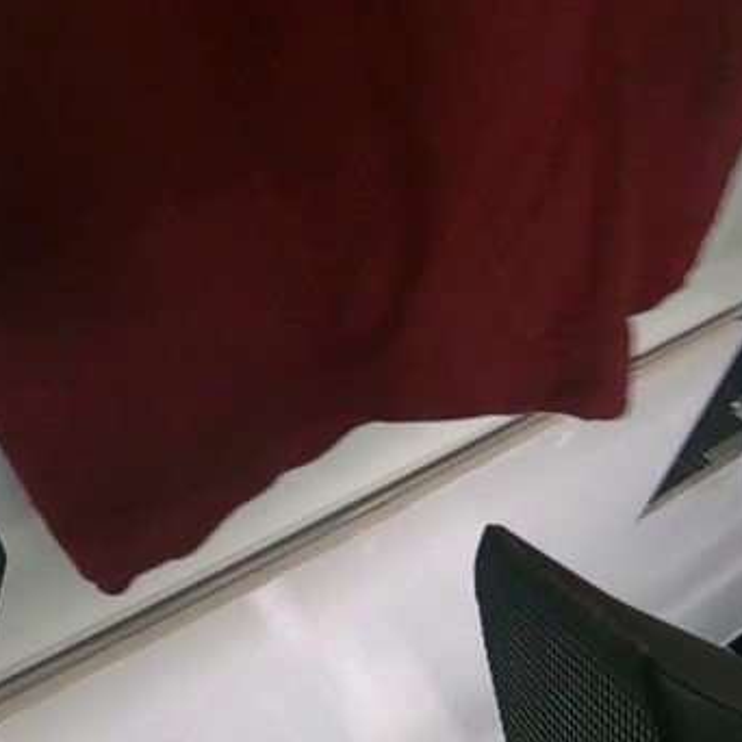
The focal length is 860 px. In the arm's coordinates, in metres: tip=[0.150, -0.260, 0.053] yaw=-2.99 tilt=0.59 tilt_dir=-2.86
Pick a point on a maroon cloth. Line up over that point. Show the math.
Maroon cloth: at (226, 187)
Spot straight below the gripper: (136, 412)
Gap right in the image ≈ 0.023 m
Gap up in the image ≈ 0.043 m
Image right, in the arm's axes = (cos(yaw), sin(yaw)) = (cos(-2.99), sin(-2.99)) = (-0.989, -0.151)
Image up, in the arm's axes = (-sin(yaw), cos(yaw)) = (0.151, -0.989)
Move = gap right × image right + gap up × image up = 0.023 × (-0.989, -0.151) + 0.043 × (0.151, -0.989) = (-0.016, -0.046) m
Target = tip + move = (0.150, -0.260) + (-0.016, -0.046) = (0.134, -0.306) m
Length of the move = √((-0.016)² + (-0.046)²) = 0.049 m
Lined up before moving (within 0.02 m)? 0.049 ≥ 0.02, so no
